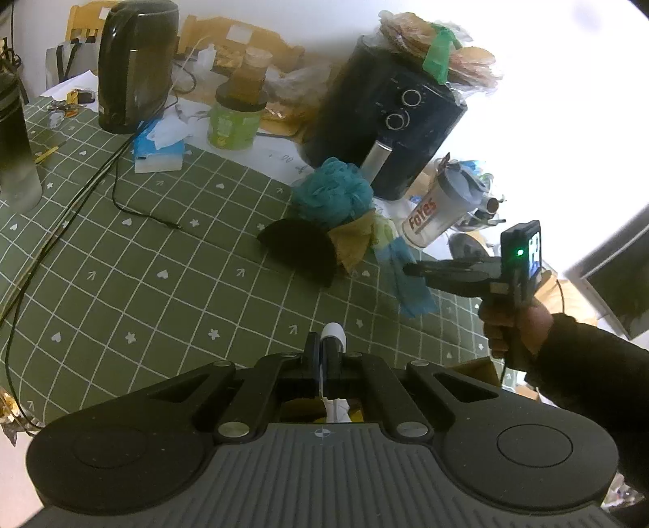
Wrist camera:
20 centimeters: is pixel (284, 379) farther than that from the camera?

No.

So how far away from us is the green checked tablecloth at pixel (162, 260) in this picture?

35.9 centimeters.

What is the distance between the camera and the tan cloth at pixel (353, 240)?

48.4 centimeters.

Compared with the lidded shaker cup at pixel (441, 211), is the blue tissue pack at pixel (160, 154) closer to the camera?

Yes.

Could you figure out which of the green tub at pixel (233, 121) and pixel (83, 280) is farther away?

The green tub at pixel (233, 121).

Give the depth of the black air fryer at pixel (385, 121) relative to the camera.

44.9 centimeters.

